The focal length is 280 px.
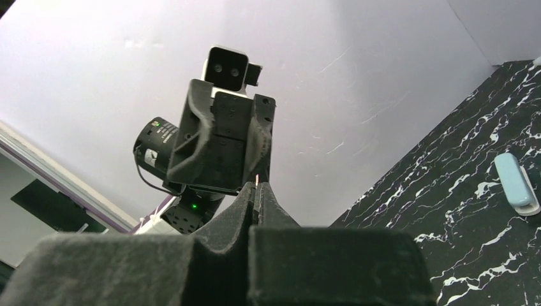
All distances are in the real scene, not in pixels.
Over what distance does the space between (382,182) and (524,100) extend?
1.156 feet

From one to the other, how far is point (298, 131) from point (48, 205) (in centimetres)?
78.1

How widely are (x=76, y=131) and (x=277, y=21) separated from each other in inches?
23.08

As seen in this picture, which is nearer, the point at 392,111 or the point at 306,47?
the point at 306,47

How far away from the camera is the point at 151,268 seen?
0.100ft

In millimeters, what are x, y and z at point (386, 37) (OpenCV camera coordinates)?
(307, -316, 732)

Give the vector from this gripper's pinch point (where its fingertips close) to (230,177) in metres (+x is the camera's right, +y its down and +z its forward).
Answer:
(-0.028, 0.001, 0.094)

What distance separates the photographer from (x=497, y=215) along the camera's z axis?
0.463 meters

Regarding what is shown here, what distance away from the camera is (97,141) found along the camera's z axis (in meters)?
0.716

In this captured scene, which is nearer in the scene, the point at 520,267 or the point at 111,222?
the point at 520,267

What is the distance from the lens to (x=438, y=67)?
767mm

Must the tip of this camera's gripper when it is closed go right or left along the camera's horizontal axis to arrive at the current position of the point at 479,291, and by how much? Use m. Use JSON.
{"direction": "right", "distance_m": 0.318}

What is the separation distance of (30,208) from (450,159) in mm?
1149

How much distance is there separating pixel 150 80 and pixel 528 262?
811 millimetres

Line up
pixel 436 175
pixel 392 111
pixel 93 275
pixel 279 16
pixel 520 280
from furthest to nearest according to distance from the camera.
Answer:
pixel 392 111
pixel 279 16
pixel 436 175
pixel 520 280
pixel 93 275

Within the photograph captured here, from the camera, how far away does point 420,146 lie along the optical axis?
74.7 centimetres

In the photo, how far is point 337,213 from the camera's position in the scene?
82.3cm

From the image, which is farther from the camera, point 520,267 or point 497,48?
point 497,48

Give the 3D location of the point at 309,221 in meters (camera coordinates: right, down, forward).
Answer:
(0.117, 0.201, 0.848)

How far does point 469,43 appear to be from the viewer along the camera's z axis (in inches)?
29.93

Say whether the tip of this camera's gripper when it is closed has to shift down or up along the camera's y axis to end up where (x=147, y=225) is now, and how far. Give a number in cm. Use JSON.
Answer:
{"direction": "down", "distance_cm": 9.6}

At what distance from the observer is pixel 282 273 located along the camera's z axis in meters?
0.030

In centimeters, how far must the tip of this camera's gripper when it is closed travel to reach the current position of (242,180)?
9.2

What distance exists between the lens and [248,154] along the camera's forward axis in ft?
0.777

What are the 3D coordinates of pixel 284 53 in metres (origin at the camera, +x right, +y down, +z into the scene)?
(0.036, -0.266, 0.715)

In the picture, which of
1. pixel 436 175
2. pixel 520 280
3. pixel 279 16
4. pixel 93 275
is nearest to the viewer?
pixel 93 275

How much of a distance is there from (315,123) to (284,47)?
218mm
